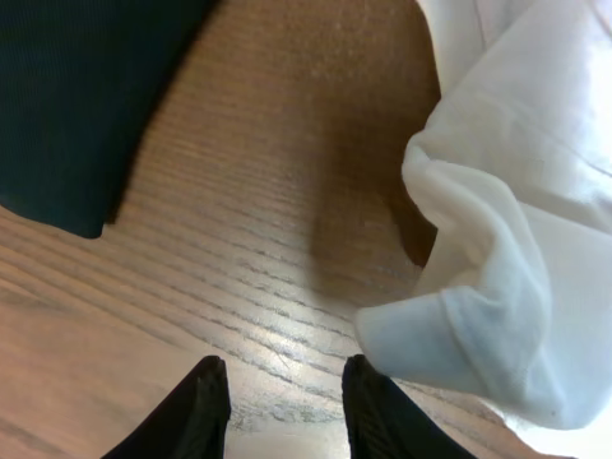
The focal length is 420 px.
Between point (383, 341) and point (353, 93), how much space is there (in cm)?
9.1

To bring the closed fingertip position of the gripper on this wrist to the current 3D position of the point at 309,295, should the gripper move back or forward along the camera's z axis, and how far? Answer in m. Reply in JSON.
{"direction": "forward", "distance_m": 0.061}

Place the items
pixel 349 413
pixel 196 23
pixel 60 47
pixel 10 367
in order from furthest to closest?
pixel 10 367 > pixel 196 23 > pixel 60 47 > pixel 349 413

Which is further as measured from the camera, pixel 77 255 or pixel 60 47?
pixel 77 255

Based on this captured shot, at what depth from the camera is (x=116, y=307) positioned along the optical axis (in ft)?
0.550

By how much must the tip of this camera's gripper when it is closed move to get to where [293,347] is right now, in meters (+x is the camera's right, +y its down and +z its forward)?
(0.001, 0.011, 0.064)

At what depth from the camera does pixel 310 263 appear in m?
0.155

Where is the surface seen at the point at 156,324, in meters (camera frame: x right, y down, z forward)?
(-0.061, 0.039, 0.166)

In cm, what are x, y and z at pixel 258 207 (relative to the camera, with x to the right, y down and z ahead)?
(-1.8, -0.8, 15.5)

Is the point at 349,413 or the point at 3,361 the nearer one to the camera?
the point at 349,413

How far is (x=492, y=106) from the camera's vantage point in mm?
133

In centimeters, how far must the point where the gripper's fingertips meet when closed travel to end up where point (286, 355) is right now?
6.7

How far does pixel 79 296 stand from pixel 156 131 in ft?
0.252

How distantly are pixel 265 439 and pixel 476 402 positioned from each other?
82 millimetres

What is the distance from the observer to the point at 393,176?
147 mm

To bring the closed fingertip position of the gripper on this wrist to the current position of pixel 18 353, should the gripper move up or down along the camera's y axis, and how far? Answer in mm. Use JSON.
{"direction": "down", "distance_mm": 21}

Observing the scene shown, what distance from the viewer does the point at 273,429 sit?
0.164 meters

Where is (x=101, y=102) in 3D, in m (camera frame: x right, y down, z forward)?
(-0.071, -0.044, 0.139)

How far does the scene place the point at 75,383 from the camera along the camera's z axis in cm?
17.4

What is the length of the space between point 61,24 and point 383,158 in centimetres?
11.2

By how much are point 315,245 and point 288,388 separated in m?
0.057

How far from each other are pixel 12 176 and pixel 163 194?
5.1 centimetres

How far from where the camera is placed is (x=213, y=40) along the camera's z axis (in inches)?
5.93

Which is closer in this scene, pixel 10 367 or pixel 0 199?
pixel 0 199

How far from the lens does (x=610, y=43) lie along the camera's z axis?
128 mm

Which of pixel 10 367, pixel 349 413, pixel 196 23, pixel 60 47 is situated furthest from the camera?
pixel 10 367

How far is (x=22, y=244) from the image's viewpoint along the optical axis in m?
0.170
